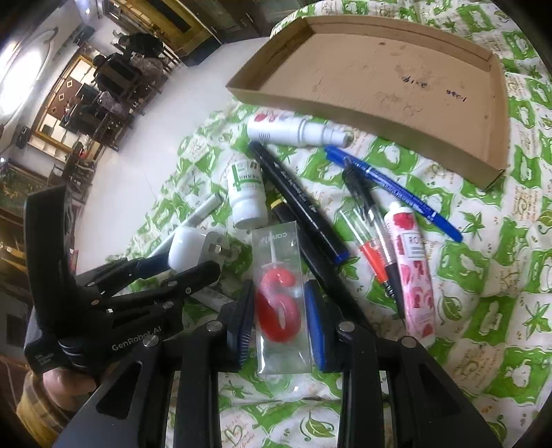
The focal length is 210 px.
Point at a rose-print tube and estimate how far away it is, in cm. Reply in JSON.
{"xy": [414, 272], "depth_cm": 11.0}
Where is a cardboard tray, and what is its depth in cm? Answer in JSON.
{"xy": [380, 79], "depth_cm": 16.4}
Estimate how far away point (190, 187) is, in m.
0.231
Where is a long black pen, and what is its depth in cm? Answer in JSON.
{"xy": [300, 204], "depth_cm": 16.9}
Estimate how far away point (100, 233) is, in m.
1.758
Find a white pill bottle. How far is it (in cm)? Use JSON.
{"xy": [246, 192], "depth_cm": 17.2}
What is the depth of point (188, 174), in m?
0.234
